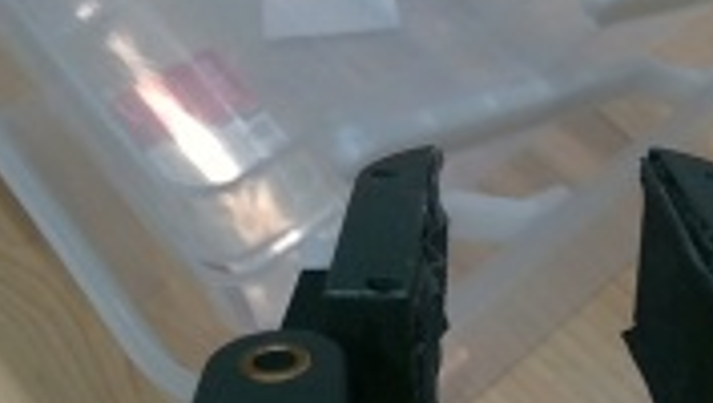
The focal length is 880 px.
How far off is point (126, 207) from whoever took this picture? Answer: 30.4 cm.
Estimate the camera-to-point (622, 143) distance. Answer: 31.6 cm.
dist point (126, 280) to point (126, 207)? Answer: 2.8 cm.
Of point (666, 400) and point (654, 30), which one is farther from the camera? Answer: Point (654, 30).
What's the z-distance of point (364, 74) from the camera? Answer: 33.1 cm.
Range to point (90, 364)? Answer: 27.9 cm.
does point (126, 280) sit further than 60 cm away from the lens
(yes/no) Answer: No.
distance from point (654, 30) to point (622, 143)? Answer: 5.7 cm.
